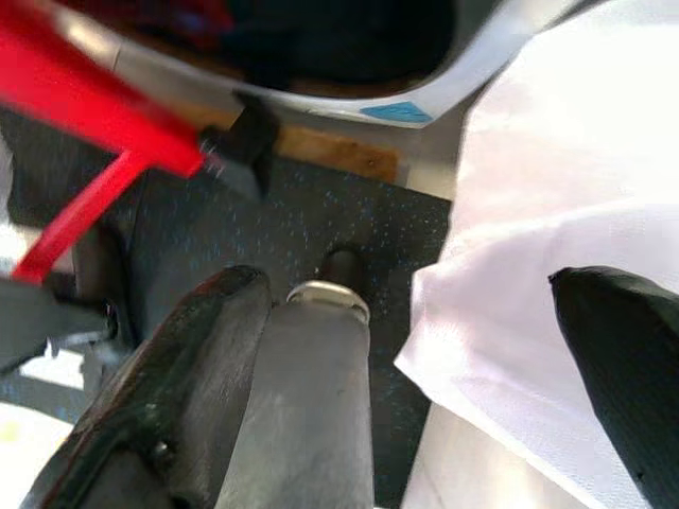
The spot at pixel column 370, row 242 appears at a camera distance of 0.62 m.
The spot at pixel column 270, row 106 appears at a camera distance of 0.67 m.
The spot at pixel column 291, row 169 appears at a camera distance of 0.61 m.
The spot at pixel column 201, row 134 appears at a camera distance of 0.57 m.
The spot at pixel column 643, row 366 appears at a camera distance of 0.07 m.
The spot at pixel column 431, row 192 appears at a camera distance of 0.77 m.
